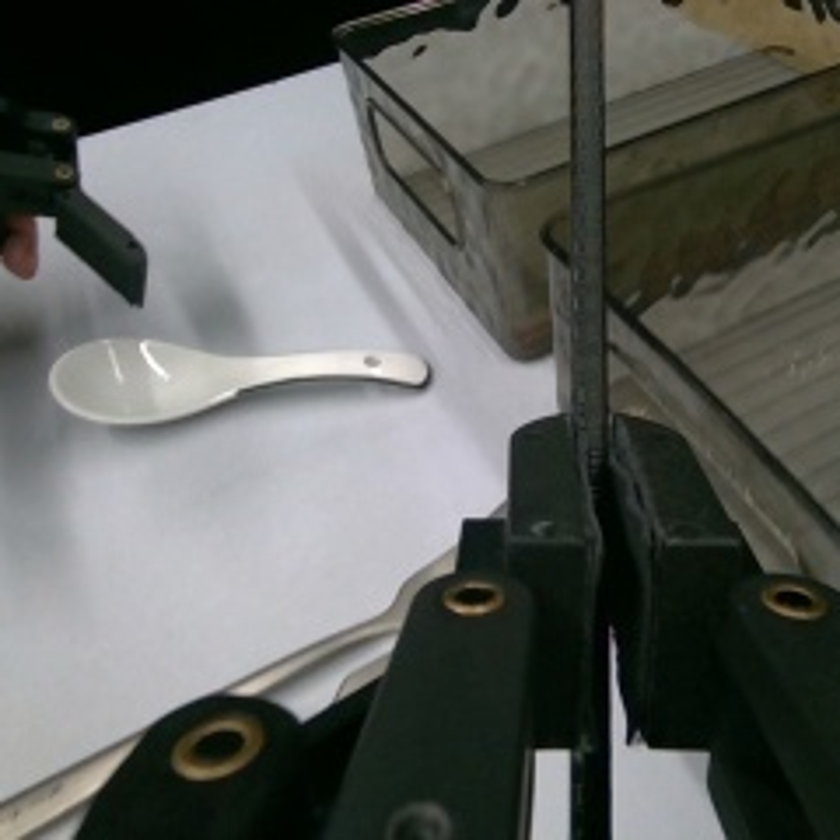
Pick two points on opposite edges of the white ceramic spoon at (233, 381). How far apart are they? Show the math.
Real size ≈ 13.6 cm
Opposite edges: (50, 381), (428, 381)
Size in the image = 428 - 50 = 378 px
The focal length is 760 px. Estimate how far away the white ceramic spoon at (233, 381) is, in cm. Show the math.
Depth = focal length * real size / size in the image = 760 * 13.6 / 378 = 27.3 cm
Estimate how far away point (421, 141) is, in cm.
26.6
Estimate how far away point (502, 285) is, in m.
0.263
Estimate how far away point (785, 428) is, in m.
0.255
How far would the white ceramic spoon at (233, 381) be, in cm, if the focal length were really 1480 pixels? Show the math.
Depth = focal length * real size / size in the image = 1480 * 13.6 / 378 = 53.2 cm
